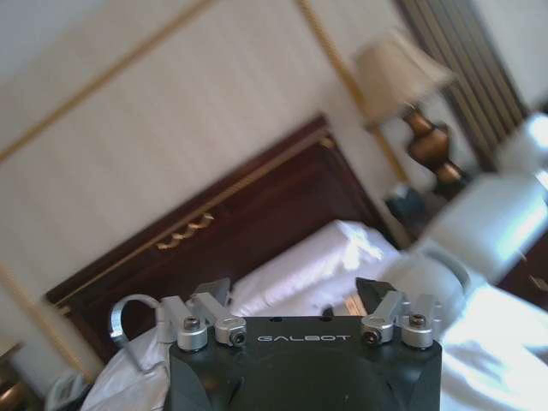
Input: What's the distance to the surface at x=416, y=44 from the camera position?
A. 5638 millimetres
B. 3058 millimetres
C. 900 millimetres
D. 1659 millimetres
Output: D
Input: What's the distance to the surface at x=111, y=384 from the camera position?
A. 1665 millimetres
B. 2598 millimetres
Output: A
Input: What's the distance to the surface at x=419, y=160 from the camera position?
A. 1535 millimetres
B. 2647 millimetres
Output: A
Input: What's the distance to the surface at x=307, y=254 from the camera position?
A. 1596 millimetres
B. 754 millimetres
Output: A
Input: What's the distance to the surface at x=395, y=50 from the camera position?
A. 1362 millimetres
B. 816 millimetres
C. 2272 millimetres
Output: A
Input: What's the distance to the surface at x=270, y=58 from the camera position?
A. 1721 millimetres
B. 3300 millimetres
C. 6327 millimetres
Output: A
